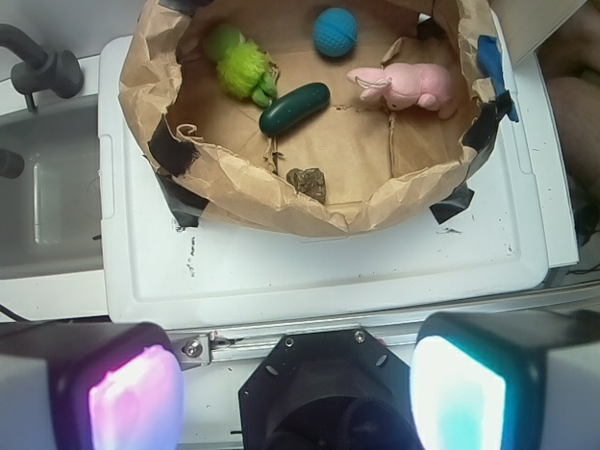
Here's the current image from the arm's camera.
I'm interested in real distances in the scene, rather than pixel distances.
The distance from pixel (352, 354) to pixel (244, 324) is 9.6cm.
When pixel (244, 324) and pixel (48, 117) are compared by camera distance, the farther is pixel (48, 117).
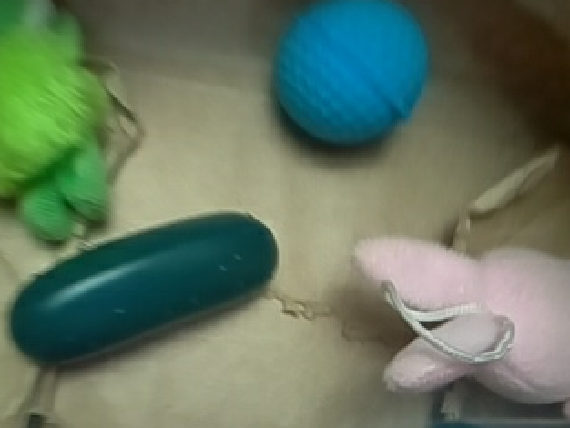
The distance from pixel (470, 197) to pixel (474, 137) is 1.9cm.
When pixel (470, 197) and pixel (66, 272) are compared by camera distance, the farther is pixel (470, 197).
